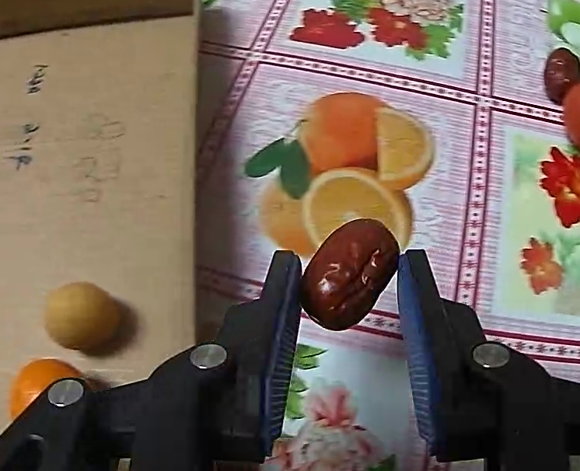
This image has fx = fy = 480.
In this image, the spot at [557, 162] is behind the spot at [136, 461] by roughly 13.8cm.
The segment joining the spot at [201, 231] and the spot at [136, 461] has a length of 14.2cm.
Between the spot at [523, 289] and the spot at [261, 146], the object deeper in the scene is the spot at [261, 146].
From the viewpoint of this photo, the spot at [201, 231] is 20.0cm away.
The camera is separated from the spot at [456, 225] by 19.4cm.
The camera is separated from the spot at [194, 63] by 18.9cm.
